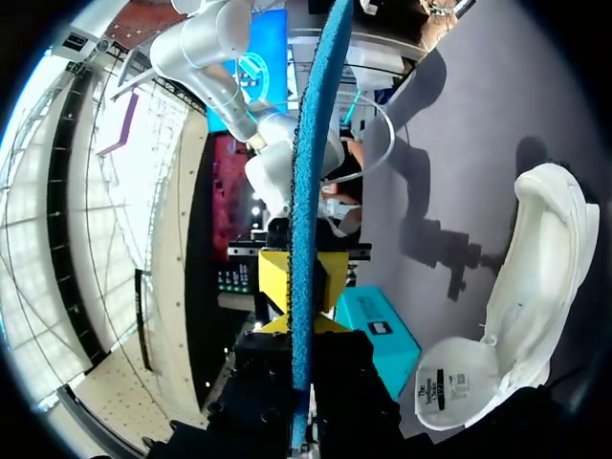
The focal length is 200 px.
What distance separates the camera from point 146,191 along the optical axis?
4.26 meters

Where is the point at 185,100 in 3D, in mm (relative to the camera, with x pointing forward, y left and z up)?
(3823, 3175, 3558)

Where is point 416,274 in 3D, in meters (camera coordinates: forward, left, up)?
(0.413, -0.261, -0.094)

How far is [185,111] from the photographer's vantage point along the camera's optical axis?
14.476 ft

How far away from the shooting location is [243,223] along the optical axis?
5.91 meters

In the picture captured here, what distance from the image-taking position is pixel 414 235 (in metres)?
0.44

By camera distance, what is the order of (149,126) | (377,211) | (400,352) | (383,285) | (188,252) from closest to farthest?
(400,352), (383,285), (377,211), (149,126), (188,252)

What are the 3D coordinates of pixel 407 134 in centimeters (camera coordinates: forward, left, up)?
(43.1, -27.0, 26.0)

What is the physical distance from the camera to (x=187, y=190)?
4.95 metres

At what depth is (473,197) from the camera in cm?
22.7

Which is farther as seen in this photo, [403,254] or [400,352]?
[403,254]

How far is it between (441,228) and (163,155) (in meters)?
6.31

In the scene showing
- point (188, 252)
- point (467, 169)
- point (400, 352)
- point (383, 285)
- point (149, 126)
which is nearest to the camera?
point (467, 169)

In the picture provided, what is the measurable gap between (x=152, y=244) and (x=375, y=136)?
5900mm

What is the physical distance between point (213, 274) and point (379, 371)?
20.697 ft

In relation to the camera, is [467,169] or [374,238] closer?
[467,169]

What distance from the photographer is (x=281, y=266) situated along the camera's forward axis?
0.10 m

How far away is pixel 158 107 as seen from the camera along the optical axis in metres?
3.38

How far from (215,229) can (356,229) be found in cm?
545.7

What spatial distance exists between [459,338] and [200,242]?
6.12 m

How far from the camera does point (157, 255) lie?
4527 mm

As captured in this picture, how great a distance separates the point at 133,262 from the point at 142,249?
47.2 cm

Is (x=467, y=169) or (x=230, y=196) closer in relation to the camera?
(x=467, y=169)
